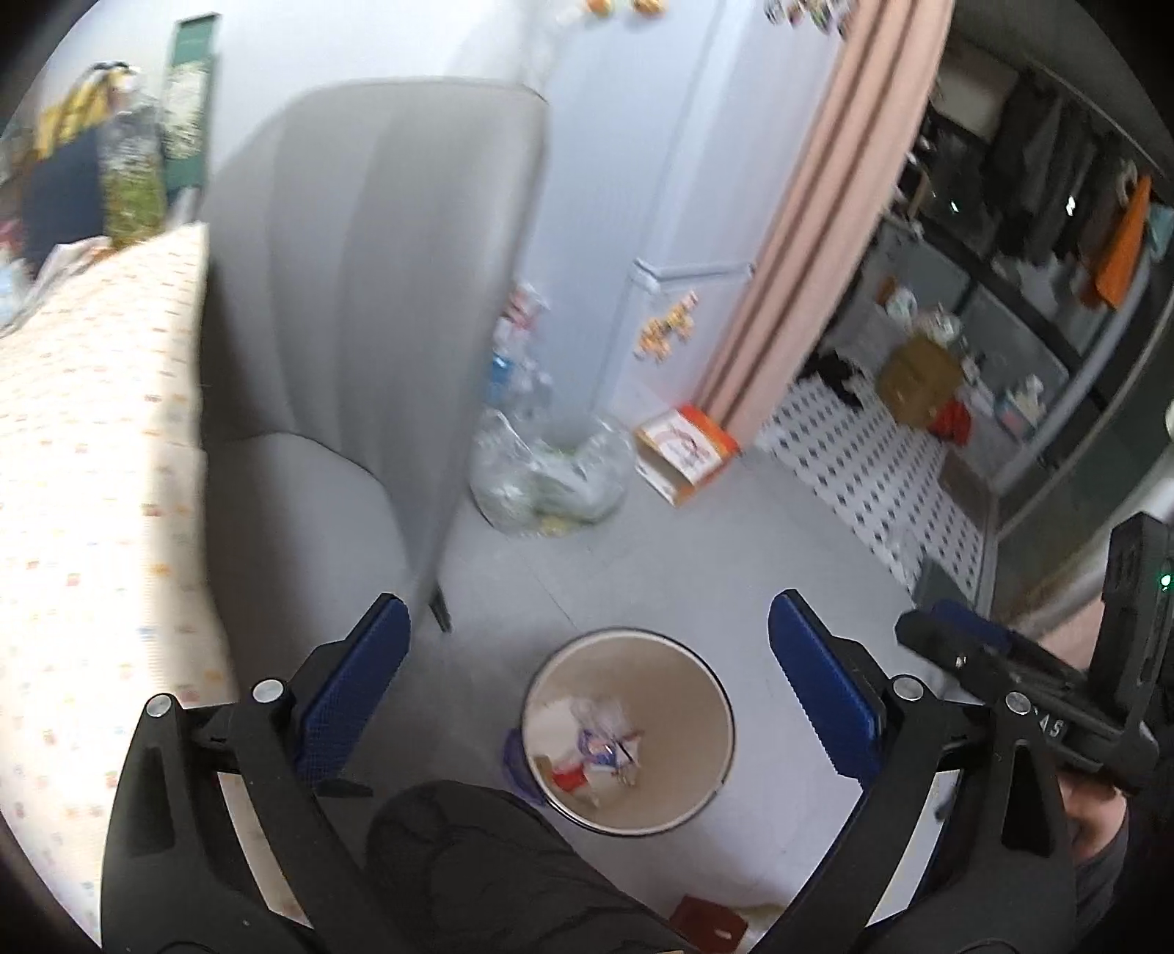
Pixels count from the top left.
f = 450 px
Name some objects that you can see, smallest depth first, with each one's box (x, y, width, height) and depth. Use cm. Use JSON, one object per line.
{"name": "gray chair", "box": [200, 81, 346, 608], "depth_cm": 38.0}
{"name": "round trash bin", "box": [507, 629, 228, 208], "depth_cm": 54.4}
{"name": "white refrigerator", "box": [520, 0, 323, 426], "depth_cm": 61.8}
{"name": "clear plastic bag", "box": [470, 409, 165, 127], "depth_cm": 93.5}
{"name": "clear plastic bottle", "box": [486, 316, 42, 93], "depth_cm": 97.8}
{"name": "clear plastic bottle", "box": [502, 358, 51, 87], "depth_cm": 107.4}
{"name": "orange cardboard box", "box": [635, 405, 105, 101], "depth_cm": 120.0}
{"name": "brown cardboard box", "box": [876, 335, 88, 94], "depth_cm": 185.8}
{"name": "clear plastic bag", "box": [913, 305, 49, 43], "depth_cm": 188.1}

